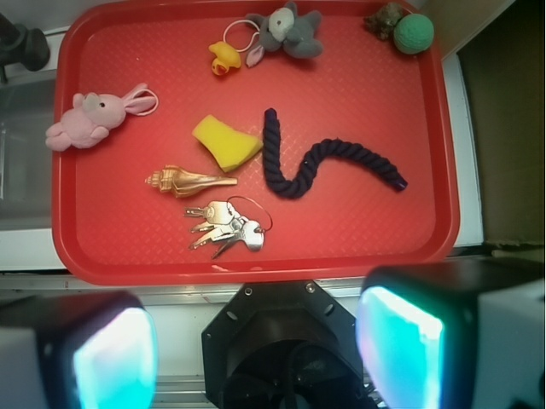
camera-to-pink bunny near (x=94, y=117) distance	0.263 metres
d(the spot at (x=112, y=273), the spot at (x=281, y=256))	0.168 metres
the spot at (x=443, y=35) distance to camera	0.269 metres
real distance the pink bunny near (x=94, y=117) to the spot at (x=443, y=35)	0.361 metres
